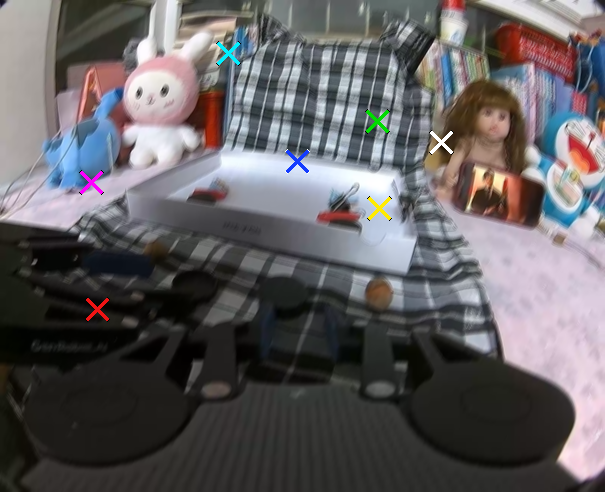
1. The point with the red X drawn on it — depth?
About 9.6 cm.
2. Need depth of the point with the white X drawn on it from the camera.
About 48.1 cm.
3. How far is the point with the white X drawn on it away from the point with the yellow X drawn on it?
About 27.7 cm.
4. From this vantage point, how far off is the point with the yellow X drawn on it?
About 34.0 cm.
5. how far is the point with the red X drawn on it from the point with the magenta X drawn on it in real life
About 45.0 cm.
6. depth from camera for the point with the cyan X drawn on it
About 51.2 cm.
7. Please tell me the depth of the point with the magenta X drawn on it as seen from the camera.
About 40.7 cm.
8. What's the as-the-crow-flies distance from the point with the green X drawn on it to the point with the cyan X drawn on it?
About 36.2 cm.
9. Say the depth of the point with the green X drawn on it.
About 47.7 cm.
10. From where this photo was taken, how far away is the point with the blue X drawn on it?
About 43.7 cm.
